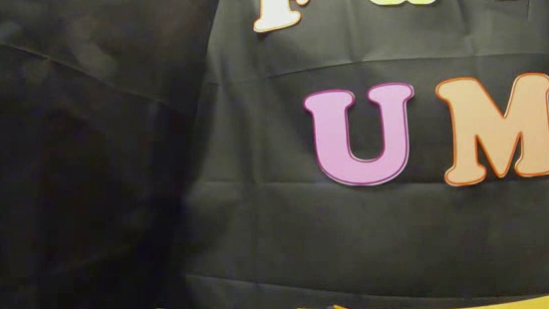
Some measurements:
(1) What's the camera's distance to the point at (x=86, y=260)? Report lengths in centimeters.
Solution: 47.0 cm
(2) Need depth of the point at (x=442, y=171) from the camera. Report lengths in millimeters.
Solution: 728 mm
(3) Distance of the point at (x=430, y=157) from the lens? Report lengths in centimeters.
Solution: 74.2 cm
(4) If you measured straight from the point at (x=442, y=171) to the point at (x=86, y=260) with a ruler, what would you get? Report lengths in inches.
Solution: 32.7 in
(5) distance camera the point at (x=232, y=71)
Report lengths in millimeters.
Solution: 1067 mm
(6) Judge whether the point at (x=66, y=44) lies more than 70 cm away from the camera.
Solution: no
